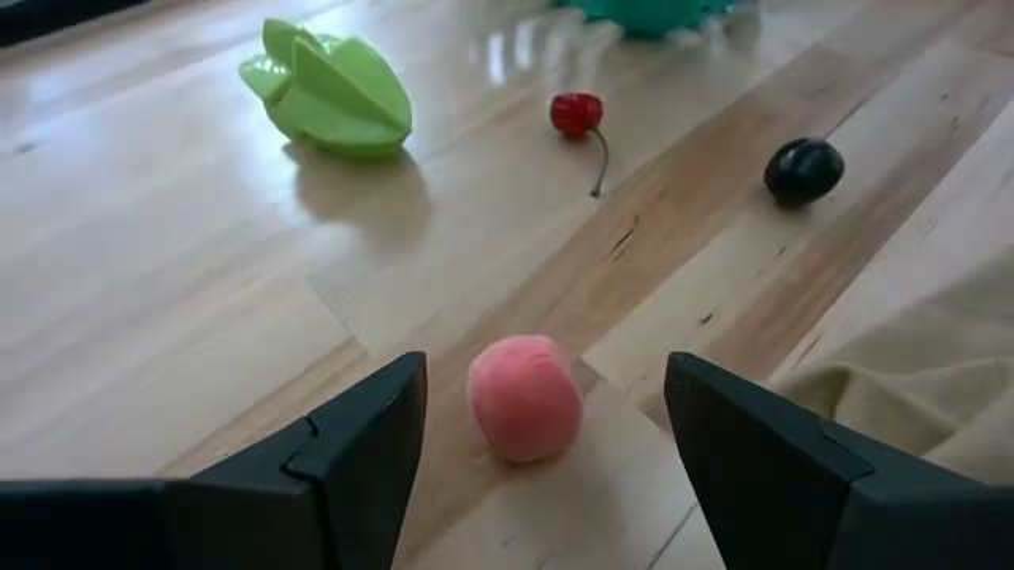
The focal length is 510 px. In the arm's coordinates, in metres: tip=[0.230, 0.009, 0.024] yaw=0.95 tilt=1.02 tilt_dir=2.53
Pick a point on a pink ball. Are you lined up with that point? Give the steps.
Pink ball: at (523, 388)
Where the gripper would land, going straight down: (554, 417)
Error right in the picture: about -0.007 m
Error up in the picture: about 0.005 m
Picture right, in the arm's axes = (cos(yaw), sin(yaw)) = (cos(0.95), sin(0.95)) = (0.582, 0.813)
Picture up, in the arm's axes = (-sin(yaw), cos(yaw)) = (-0.813, 0.582)
Move = error right * picture right + error up * picture up = -0.007 * (0.582, 0.813) + 0.005 * (-0.813, 0.582) = (-0.008, -0.003) m
Target = tip + move = (0.230, 0.009) + (-0.008, -0.003) = (0.222, 0.006) m
Length of the move = sqrt((-0.008)^2 + (-0.003)^2) = 0.009 m
Lined up (within 0.02 m)? 0.009 < 0.02, so yes
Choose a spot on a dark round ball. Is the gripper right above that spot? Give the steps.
Dark round ball: at (804, 171)
Where the gripper would land, going straight down: (554, 417)
Error right in the picture: about 0.095 m
Error up in the picture: about 0.092 m
Picture right, in the arm's axes = (cos(yaw), sin(yaw)) = (cos(0.95), sin(0.95)) = (0.582, 0.813)
Picture up, in the arm's axes = (-sin(yaw), cos(yaw)) = (-0.813, 0.582)
Move = error right * picture right + error up * picture up = 0.095 * (0.582, 0.813) + 0.092 * (-0.813, 0.582) = (-0.020, 0.131) m
Target = tip + move = (0.230, 0.009) + (-0.020, 0.131) = (0.210, 0.140) m
Length of the move = sqrt((-0.020)^2 + 0.131^2) = 0.133 m
Lined up (within 0.02 m)? 0.133 >= 0.02, so no
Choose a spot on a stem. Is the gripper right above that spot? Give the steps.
Stem: at (596, 189)
Where the gripper would land, going straight down: (554, 417)
Error right in the picture: about 0.024 m
Error up in the picture: about 0.106 m
Picture right, in the arm's axes = (cos(yaw), sin(yaw)) = (cos(0.95), sin(0.95)) = (0.582, 0.813)
Picture up, in the arm's axes = (-sin(yaw), cos(yaw)) = (-0.813, 0.582)
Move = error right * picture right + error up * picture up = 0.024 * (0.582, 0.813) + 0.106 * (-0.813, 0.582) = (-0.072, 0.081) m
Target = tip + move = (0.230, 0.009) + (-0.072, 0.081) = (0.158, 0.090) m
Length of the move = sqrt((-0.072)^2 + 0.081^2) = 0.108 m
Lined up (within 0.02 m)? 0.108 >= 0.02, so no
